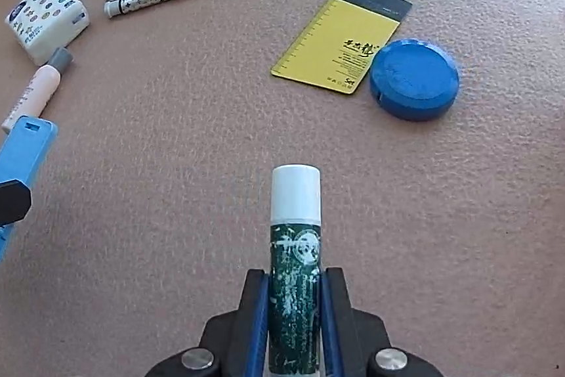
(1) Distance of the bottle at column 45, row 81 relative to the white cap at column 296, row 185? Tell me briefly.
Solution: Close to 21 cm.
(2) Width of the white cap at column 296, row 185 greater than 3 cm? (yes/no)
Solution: no
